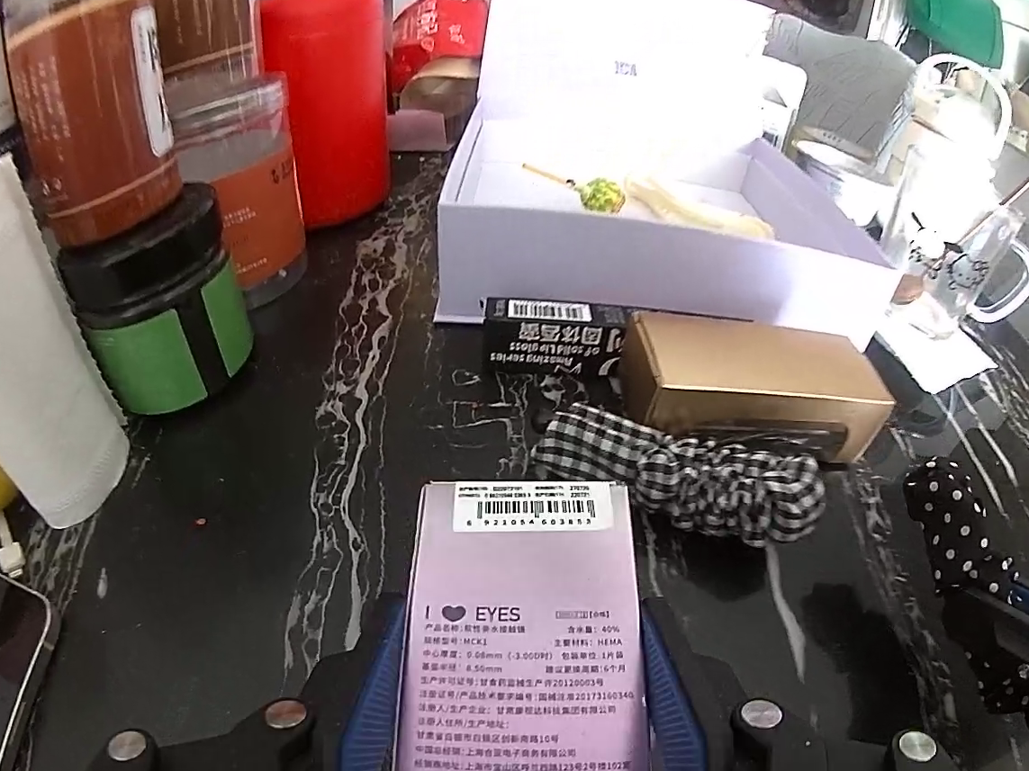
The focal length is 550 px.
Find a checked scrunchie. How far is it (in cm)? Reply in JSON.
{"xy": [722, 490], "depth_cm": 16.3}
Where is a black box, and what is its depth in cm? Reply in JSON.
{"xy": [527, 332], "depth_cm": 21.2}
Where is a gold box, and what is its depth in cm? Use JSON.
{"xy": [687, 372], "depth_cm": 17.4}
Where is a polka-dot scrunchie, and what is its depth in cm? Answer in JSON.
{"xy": [942, 498], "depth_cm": 13.5}
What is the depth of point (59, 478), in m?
0.149
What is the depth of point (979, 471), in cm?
20.9
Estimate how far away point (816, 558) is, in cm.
17.5
